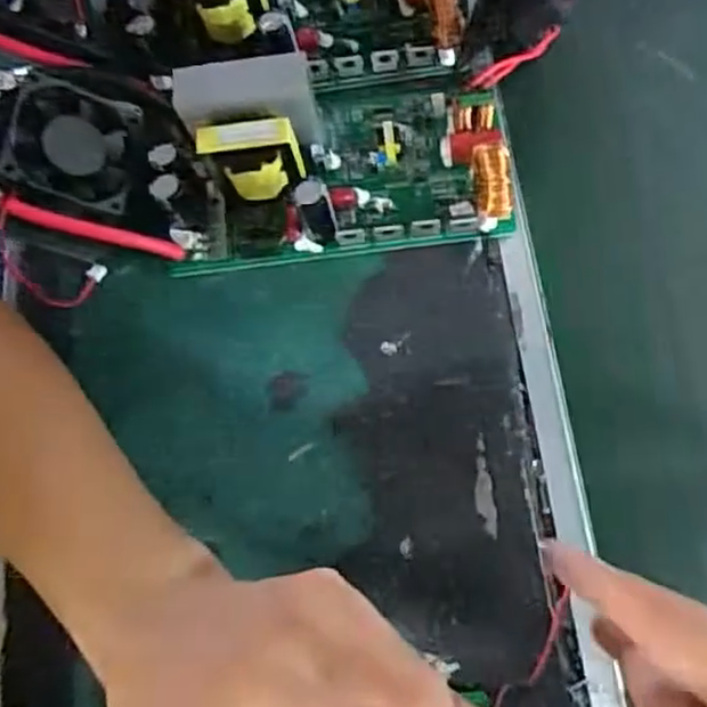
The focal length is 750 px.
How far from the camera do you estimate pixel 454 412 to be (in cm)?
37.4

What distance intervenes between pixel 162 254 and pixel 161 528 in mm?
171

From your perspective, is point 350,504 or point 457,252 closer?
point 350,504

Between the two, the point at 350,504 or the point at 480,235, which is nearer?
the point at 350,504

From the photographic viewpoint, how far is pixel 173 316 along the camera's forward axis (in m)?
0.413

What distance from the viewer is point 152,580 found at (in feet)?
0.907

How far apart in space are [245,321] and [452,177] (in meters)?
0.139

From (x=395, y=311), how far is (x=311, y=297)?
47mm

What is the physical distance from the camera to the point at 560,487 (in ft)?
1.172

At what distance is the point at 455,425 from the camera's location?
37.2 cm

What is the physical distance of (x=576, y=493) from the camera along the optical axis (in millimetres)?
354

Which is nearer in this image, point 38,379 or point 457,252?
point 38,379

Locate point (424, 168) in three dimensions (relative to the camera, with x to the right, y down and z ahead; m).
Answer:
(0.041, -0.104, 0.418)

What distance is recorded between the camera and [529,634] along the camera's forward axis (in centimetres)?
33.0

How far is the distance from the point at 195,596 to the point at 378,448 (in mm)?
131

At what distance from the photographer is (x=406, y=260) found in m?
0.403

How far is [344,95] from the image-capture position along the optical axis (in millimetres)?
446

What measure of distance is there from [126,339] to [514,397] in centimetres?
20.9

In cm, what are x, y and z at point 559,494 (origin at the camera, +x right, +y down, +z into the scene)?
(10.0, 6.8, 35.6)

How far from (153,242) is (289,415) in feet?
0.384

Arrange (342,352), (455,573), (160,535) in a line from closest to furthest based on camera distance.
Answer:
1. (160,535)
2. (455,573)
3. (342,352)

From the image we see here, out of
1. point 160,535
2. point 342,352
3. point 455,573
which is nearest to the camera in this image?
point 160,535

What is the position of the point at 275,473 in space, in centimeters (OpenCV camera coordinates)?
(-3.8, 6.0, 37.6)
